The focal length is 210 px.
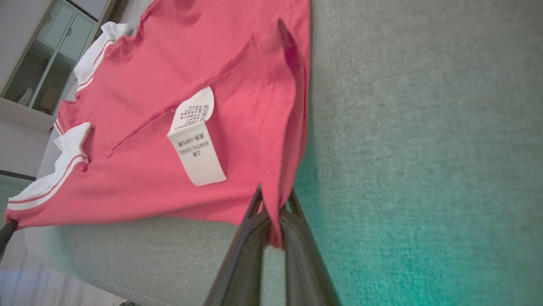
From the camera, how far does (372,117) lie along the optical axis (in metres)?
0.096

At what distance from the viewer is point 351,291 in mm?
94

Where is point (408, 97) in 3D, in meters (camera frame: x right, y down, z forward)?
(0.059, -0.032, 0.090)

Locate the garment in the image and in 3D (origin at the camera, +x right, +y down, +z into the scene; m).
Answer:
(169,85), at (-0.084, -0.070, 0.171)

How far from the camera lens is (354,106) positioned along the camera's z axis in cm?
10.1

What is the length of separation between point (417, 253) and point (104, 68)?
1.177 feet

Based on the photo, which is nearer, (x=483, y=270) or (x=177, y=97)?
(x=483, y=270)

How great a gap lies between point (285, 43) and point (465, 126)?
0.285 ft

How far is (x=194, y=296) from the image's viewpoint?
137 mm

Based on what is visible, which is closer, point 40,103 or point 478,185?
point 478,185

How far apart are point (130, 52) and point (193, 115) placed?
0.618 ft

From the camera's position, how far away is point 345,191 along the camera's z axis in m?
0.097

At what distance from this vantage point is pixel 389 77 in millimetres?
95

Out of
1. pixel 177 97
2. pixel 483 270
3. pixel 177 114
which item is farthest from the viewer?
pixel 177 97

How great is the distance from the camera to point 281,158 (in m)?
0.091

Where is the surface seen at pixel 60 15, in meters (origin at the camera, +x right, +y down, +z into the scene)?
(-1.704, -1.243, 1.558)

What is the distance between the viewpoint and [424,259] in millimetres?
81

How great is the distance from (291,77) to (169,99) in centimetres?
10.1
